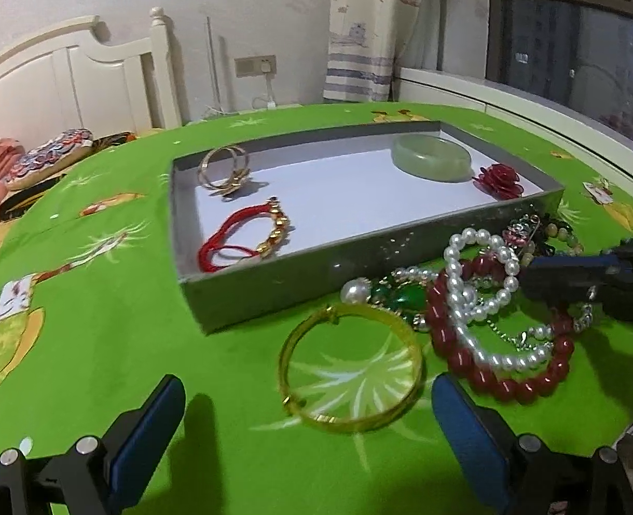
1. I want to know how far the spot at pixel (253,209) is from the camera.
8.3 in
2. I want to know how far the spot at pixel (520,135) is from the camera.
17.9 in
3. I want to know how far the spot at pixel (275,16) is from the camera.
42.1 in
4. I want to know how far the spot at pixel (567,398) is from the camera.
4.0 in
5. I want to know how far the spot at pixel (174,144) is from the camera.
15.7 in
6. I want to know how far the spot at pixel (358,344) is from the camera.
5.3 in
